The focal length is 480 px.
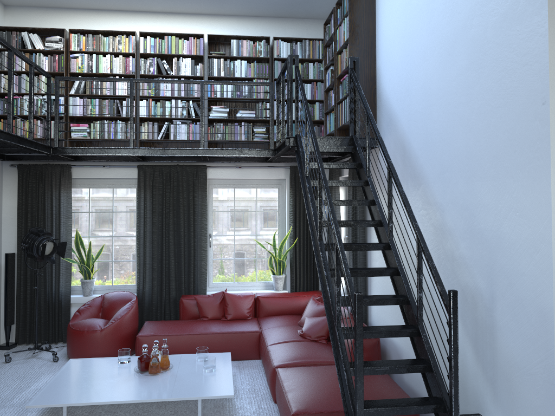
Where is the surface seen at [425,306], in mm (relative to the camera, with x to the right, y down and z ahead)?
(1173, 935, 3801)

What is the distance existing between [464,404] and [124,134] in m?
5.02

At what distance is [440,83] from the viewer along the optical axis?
3.54 metres

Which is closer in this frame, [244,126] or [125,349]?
[125,349]

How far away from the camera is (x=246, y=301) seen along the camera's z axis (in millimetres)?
6214

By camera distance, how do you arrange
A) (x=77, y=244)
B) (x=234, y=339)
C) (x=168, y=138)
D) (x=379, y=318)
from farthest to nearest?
1. (x=168, y=138)
2. (x=77, y=244)
3. (x=234, y=339)
4. (x=379, y=318)

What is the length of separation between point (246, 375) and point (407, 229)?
95.6 inches

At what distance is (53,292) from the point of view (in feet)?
20.9

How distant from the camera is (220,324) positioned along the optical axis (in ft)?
19.3

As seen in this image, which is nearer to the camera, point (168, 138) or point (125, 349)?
point (125, 349)

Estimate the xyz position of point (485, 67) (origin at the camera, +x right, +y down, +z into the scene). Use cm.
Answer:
(128, -74, 295)

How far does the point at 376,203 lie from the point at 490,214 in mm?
1255

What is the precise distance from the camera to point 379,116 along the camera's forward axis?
491cm

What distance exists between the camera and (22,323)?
6.28 meters

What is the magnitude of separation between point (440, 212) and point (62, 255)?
14.7 ft

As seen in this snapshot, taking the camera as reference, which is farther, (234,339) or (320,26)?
(320,26)

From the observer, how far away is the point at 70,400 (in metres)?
3.97

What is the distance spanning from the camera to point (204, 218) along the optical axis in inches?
261

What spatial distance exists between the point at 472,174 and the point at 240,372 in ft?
11.3

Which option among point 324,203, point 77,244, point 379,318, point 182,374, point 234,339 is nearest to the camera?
point 324,203

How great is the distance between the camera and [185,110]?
6.46 meters

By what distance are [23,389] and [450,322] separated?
4270 mm

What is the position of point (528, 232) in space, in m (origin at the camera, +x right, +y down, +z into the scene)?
(1.33, 0.23, 2.54)
